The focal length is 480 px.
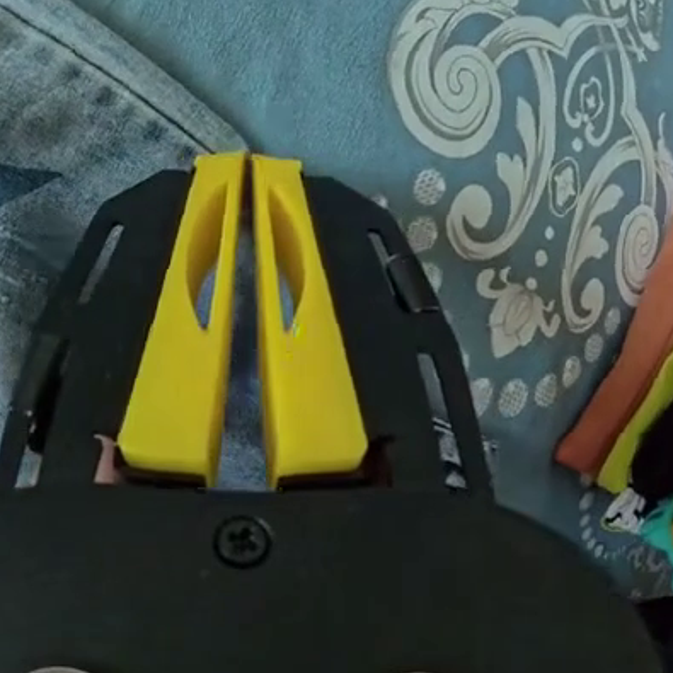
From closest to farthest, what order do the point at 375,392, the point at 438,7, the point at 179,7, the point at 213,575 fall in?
1. the point at 213,575
2. the point at 375,392
3. the point at 179,7
4. the point at 438,7

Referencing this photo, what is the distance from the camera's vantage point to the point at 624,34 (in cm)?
19.4

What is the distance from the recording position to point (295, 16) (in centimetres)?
14.2

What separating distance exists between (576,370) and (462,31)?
166 millimetres

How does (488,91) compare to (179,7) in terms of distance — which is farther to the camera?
(488,91)

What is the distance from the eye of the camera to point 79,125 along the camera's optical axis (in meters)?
0.13

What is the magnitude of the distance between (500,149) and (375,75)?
62 millimetres

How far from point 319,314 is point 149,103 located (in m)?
0.10

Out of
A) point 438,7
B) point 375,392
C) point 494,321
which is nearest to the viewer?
point 375,392

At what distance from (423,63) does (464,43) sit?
0.89 inches

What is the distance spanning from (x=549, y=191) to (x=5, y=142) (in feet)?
0.70

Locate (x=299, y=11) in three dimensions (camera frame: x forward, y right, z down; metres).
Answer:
(0.142, -0.010, -0.113)

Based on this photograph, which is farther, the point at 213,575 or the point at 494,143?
the point at 494,143

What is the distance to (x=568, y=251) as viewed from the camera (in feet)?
0.69

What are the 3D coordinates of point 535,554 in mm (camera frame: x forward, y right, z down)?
(59, 26, 29)

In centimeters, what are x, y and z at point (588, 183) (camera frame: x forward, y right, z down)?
(20.6, 12.1, -6.3)

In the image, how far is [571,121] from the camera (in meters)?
0.19

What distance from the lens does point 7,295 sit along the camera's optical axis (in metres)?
0.13

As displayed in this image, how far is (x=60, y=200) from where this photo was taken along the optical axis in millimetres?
132

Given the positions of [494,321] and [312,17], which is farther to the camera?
[494,321]

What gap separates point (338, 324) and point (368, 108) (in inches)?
4.43

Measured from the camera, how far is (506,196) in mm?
190

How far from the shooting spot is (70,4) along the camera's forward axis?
0.11 meters
